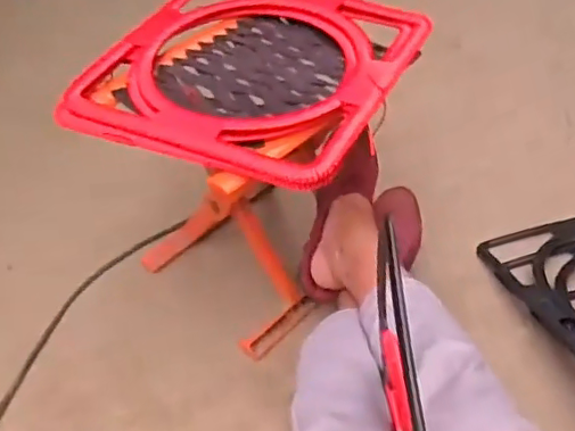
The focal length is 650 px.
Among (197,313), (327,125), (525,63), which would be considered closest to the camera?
(327,125)

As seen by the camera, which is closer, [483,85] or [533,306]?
[533,306]

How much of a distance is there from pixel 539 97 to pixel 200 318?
83.1cm

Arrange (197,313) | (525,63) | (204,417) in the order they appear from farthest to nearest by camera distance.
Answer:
(525,63), (197,313), (204,417)

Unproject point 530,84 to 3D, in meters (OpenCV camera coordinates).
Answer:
(0.499, -0.270, 1.333)

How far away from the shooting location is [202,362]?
88.5cm

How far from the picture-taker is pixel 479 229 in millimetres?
995

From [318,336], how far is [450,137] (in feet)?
2.057

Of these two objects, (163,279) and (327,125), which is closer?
(327,125)

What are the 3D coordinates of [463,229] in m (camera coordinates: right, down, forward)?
(0.274, 0.021, 1.008)

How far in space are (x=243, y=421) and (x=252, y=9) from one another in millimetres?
543

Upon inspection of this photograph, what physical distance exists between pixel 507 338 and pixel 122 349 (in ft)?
1.733

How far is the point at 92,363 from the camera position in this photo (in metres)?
0.888

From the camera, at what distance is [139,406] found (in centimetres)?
84.7

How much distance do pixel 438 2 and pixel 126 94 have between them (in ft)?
3.339

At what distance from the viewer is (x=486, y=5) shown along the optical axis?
1451 mm

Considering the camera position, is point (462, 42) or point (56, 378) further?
point (462, 42)

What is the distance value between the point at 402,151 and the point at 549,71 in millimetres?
375

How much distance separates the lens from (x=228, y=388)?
859 millimetres

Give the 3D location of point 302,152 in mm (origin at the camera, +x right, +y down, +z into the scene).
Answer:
(16, -66, 685)

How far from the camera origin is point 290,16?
855 mm

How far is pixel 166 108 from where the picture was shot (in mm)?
711

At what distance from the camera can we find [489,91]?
1.389 meters
